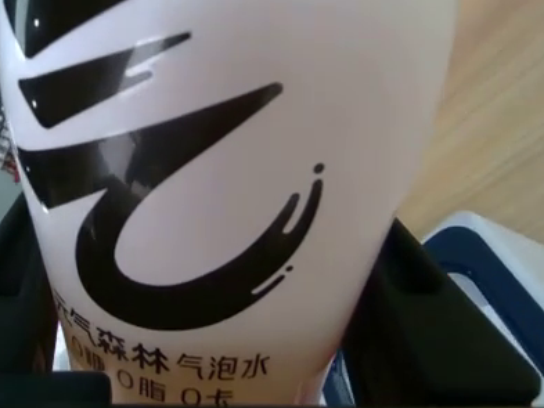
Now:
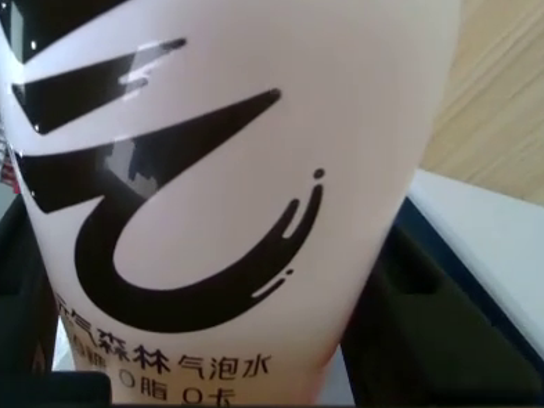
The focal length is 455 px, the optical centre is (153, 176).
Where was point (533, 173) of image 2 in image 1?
out of view
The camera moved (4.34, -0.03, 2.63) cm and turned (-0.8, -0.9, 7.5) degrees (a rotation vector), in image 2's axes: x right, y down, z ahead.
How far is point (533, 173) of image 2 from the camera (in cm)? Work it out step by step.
In image 1: out of view, so can't triangulate
Estimated depth ≈ 17.0 cm
